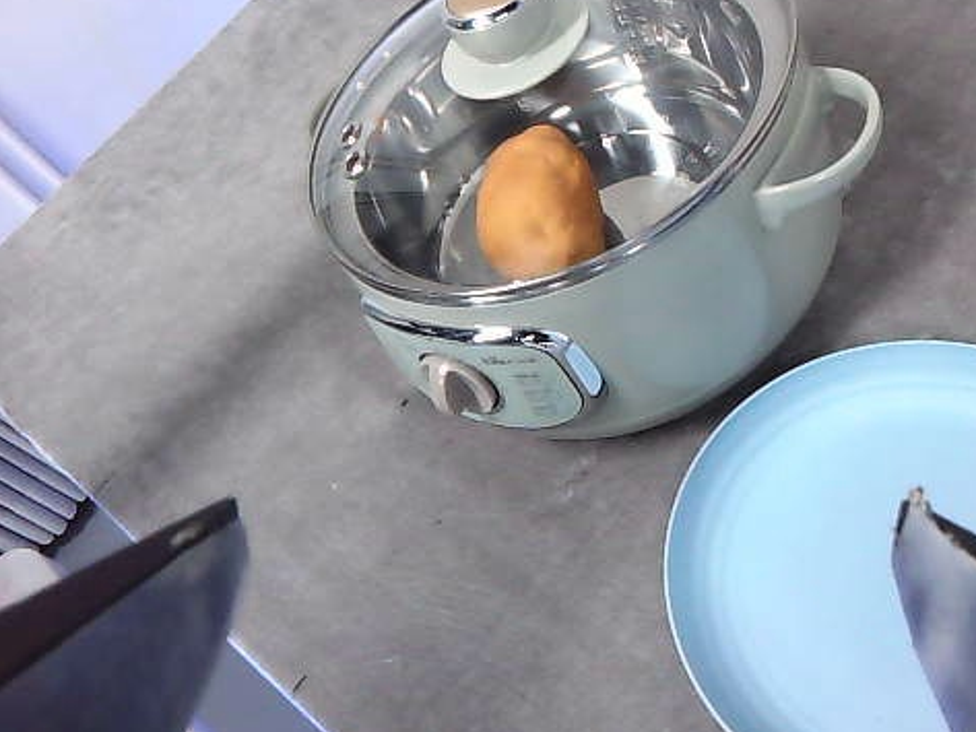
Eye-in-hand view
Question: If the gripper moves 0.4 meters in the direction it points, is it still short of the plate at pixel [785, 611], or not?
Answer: Nope.

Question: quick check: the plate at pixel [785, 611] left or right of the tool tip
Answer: right

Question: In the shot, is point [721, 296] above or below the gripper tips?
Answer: Above.

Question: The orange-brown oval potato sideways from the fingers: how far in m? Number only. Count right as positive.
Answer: -0.016

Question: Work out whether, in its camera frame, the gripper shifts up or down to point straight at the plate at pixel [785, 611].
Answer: down

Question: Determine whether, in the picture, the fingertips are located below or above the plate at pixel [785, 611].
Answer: Above.

